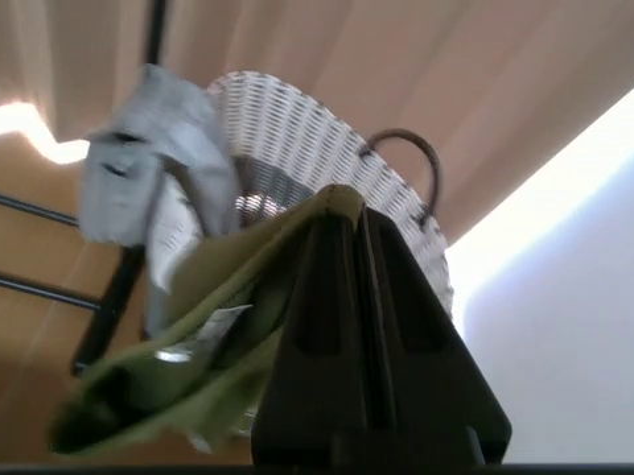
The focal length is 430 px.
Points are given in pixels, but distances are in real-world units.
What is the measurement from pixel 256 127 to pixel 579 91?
1.895 ft

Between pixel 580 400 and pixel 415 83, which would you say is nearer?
pixel 580 400

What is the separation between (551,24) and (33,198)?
982 mm

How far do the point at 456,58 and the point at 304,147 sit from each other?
1.220 feet

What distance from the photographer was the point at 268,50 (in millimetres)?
798

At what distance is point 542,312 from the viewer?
0.772 meters

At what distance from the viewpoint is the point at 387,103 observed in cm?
90.2

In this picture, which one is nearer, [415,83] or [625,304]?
[625,304]

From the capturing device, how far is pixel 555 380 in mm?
704

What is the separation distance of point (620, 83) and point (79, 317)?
99.5 centimetres

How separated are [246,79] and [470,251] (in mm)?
667

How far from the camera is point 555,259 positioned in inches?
30.88

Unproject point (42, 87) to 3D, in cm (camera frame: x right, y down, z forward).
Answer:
(-54.5, -29.9, 85.2)

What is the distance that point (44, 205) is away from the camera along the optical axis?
79.3 cm

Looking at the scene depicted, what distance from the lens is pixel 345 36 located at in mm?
779

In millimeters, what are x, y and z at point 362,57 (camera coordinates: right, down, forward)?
(88, -344, 815)

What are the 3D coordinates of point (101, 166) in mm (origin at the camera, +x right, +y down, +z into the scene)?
(-216, -71, 429)

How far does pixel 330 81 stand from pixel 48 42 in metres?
0.530

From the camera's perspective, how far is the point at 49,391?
0.649 m

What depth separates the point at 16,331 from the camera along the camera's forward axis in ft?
2.206
